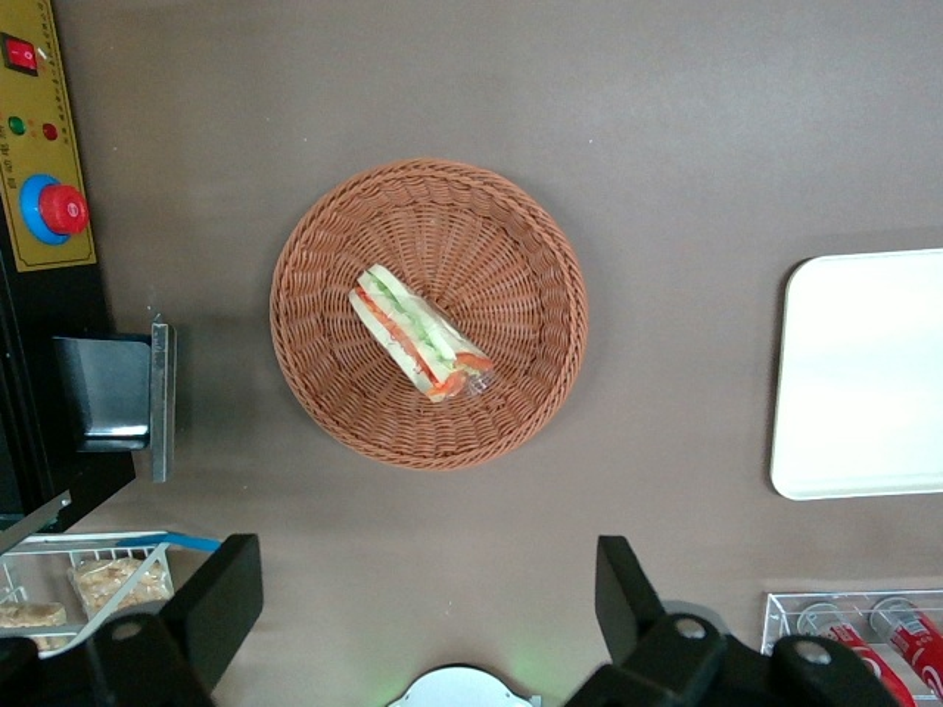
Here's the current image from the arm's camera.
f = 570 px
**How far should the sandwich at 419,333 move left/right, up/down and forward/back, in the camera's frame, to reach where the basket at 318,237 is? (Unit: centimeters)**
left: 10, up: 9 and forward: 3

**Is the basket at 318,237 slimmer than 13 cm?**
no

